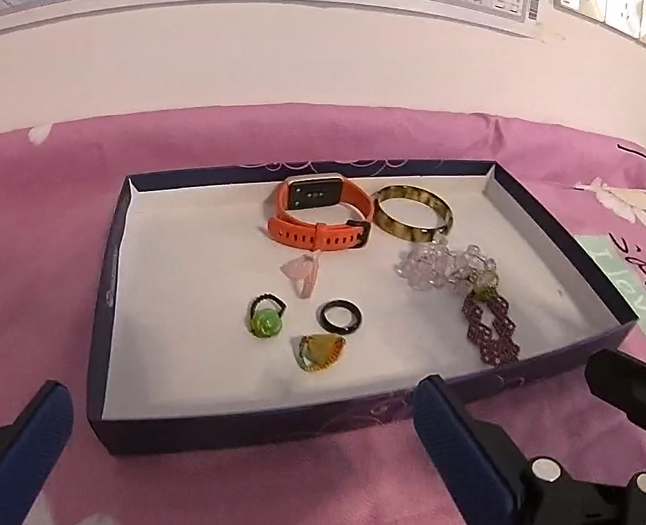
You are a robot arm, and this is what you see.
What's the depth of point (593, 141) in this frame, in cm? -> about 45.7 cm
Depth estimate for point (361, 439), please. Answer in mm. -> about 175 mm
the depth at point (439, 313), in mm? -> about 239 mm
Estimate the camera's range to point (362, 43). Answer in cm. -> about 34.2 cm
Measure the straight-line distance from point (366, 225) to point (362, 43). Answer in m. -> about 0.187 m
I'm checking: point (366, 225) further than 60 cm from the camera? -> no
